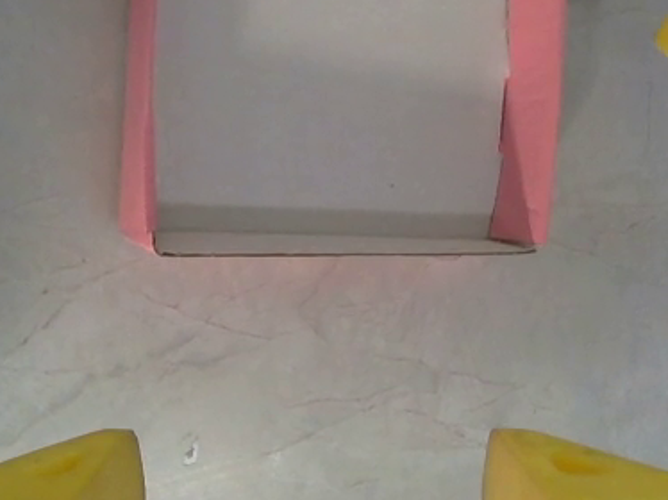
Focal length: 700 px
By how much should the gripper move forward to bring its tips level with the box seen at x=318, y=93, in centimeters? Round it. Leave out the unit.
22

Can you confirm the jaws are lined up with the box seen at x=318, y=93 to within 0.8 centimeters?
No.

